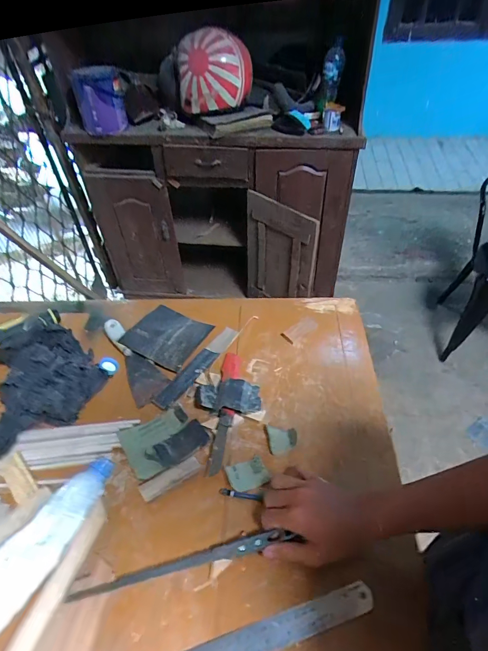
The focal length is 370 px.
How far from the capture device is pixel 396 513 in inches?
16.18

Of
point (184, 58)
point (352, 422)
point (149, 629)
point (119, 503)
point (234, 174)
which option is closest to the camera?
point (149, 629)

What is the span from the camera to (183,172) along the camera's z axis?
1229mm

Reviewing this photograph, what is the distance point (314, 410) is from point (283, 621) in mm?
277

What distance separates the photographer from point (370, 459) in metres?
0.54

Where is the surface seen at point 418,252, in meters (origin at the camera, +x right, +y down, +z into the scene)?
(1.014, -0.424, 2.136)

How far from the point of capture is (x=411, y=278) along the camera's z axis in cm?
201.2

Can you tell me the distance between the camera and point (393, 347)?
1.68m

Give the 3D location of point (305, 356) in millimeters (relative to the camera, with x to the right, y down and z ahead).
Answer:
(114, 58, 682)

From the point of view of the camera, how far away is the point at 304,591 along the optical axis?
0.43m

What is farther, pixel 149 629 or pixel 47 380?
pixel 47 380

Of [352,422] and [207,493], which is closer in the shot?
[207,493]

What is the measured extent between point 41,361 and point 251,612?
19.35 inches

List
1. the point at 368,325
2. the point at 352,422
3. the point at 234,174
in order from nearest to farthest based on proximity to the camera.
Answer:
the point at 352,422
the point at 234,174
the point at 368,325

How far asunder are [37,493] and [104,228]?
3.912 ft

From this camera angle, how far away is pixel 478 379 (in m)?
1.55

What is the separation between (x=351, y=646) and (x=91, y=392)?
1.619ft

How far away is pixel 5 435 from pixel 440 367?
1.60 m

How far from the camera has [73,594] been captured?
427 mm

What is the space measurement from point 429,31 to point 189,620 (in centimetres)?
272.6

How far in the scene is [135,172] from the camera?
127.2 cm

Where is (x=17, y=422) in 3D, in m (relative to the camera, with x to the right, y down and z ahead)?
(-0.348, 0.150, 0.566)

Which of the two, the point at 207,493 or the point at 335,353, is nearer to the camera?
the point at 207,493
